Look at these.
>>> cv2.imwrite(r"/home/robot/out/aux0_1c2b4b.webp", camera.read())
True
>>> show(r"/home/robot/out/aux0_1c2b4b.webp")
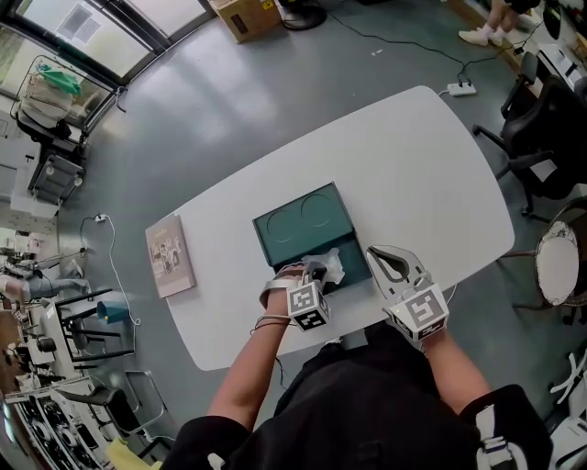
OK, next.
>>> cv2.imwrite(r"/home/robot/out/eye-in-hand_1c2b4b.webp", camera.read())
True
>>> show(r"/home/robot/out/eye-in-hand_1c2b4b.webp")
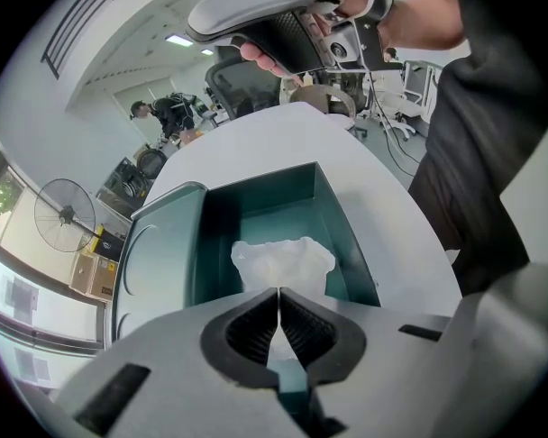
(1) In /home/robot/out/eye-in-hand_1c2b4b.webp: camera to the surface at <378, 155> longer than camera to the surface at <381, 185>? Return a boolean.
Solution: true
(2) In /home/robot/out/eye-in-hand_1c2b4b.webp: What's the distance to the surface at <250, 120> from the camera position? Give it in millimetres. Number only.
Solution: 419
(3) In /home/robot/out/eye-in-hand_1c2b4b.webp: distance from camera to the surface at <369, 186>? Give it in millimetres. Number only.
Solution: 173
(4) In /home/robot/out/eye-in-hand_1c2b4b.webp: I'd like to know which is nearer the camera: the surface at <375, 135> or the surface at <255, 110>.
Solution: surface at <255, 110>
